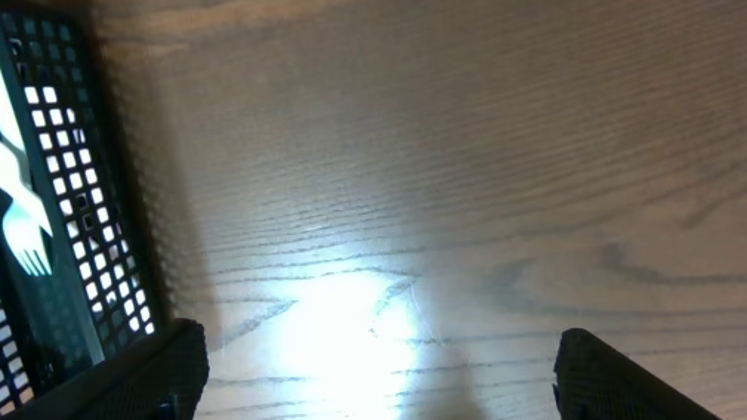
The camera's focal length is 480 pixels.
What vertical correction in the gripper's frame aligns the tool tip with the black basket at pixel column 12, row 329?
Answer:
15.9 centimetres down
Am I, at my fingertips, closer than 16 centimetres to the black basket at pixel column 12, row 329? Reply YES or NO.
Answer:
NO
